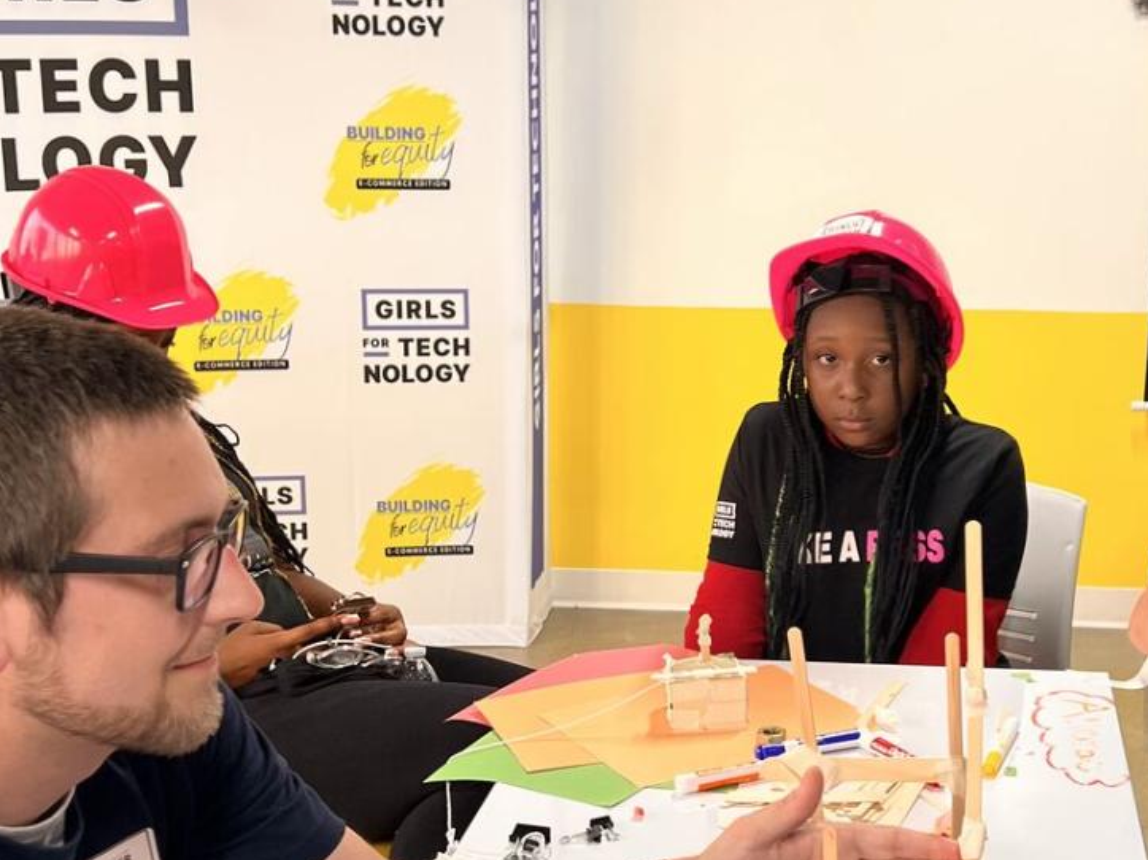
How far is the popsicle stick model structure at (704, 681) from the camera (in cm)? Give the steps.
Edges: (705, 613), (704, 735)
Physical size ≈ 17.4 cm
Apparent size = √((705 - 704)² + (735 - 613)²) = 122 px
Focal length ≈ 1640 px
Depth = focal length · physical size / apparent size = 1640 · 17.4 / 122 = 233.9 cm
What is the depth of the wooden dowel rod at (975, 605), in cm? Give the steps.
Edges: (975, 520), (976, 709)
Physical size ≈ 15.4 cm
Apparent size = √((976 - 975)² + (709 - 520)²) = 189 px
Depth = focal length · physical size / apparent size = 1640 · 15.4 / 189 = 133.6 cm
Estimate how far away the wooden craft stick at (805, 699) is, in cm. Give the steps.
Edges: (795, 627), (812, 755)
Physical size ≈ 11.8 cm
Apparent size = √((812 - 795)² + (755 - 627)²) = 129 px
Depth = focal length · physical size / apparent size = 1640 · 11.8 / 129 = 150.0 cm
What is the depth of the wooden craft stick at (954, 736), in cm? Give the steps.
Edges: (953, 633), (957, 837)
Physical size ≈ 18.3 cm
Apparent size = √((957 - 953)² + (837 - 633)²) = 204 px
Depth = focal length · physical size / apparent size = 1640 · 18.3 / 204 = 147.1 cm
